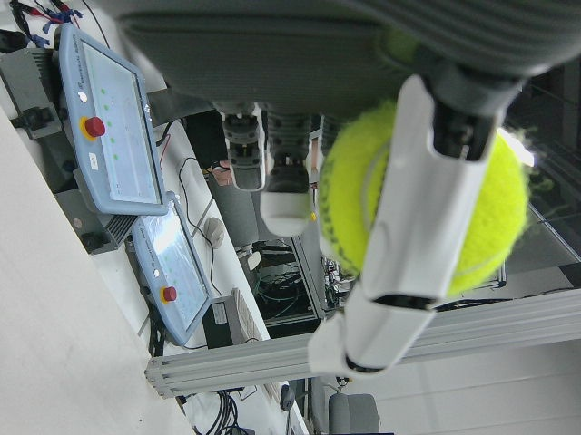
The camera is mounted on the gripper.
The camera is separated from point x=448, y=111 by 7.3 cm.
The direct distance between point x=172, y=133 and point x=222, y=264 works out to 41.7 cm.
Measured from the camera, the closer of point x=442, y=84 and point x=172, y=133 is point x=442, y=84.
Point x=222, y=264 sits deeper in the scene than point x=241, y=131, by 111.1 cm.
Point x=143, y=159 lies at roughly 77.7 cm from the camera.
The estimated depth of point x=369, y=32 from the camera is 7.7 cm.
